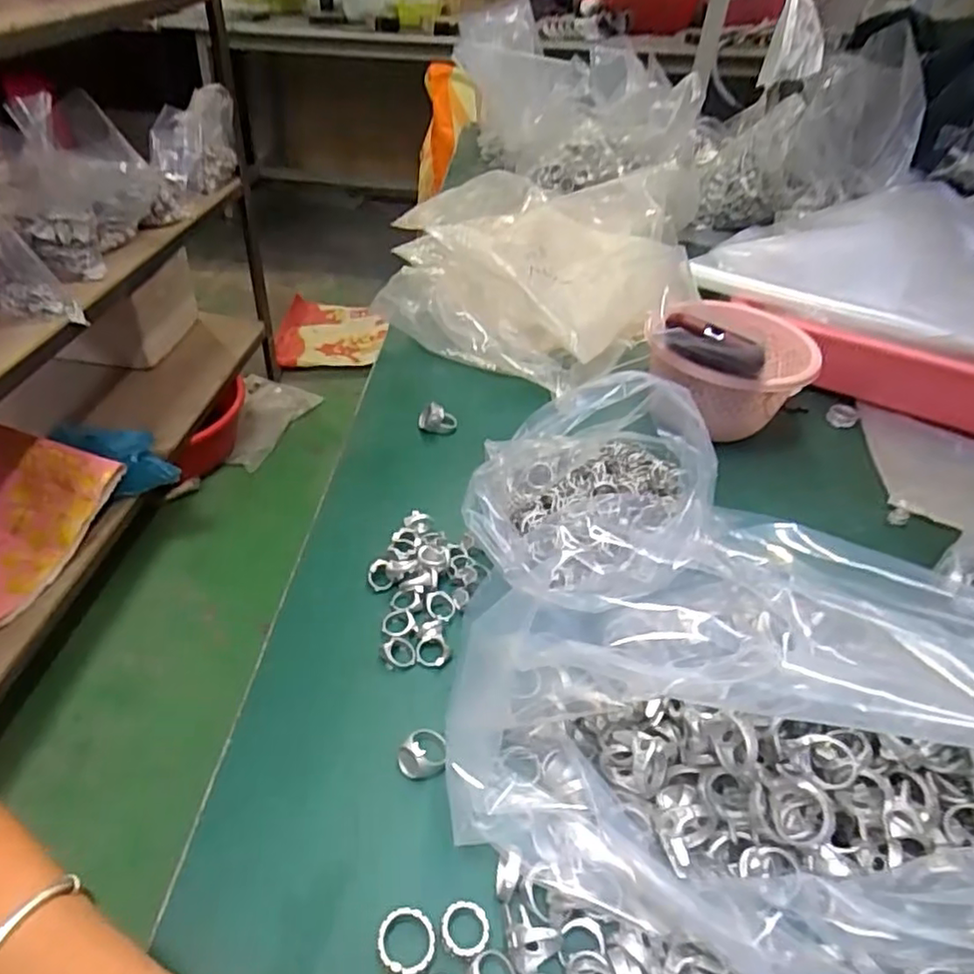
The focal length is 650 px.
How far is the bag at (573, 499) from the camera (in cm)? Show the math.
Edge pixels: (467, 486), (715, 484)
True span ≈ 16.7 cm
Span in pixels = √((715 − 467)² + (486 − 484)²) = 248 px
Depth = focal length × true span / span in pixels = 650 × 16.7 / 248 = 43.8 cm
